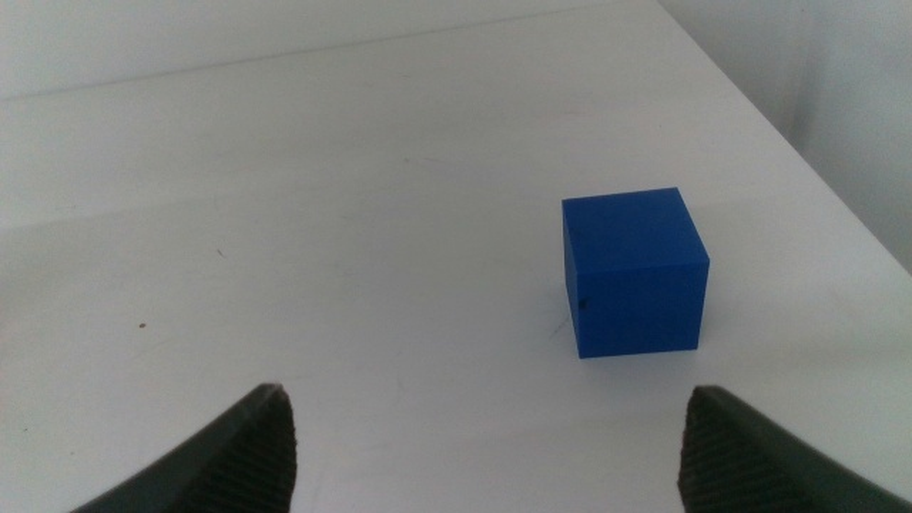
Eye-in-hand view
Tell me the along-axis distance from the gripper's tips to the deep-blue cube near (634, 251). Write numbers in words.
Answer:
one hundred forty millimetres
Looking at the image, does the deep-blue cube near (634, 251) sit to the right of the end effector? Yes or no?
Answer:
yes
